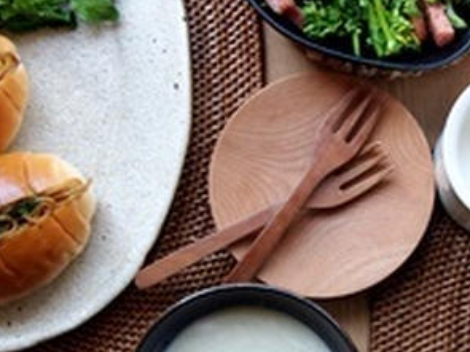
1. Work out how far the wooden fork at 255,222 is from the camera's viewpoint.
Approximately 110.6cm.
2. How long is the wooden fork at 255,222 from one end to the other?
Approximately 14.4cm.
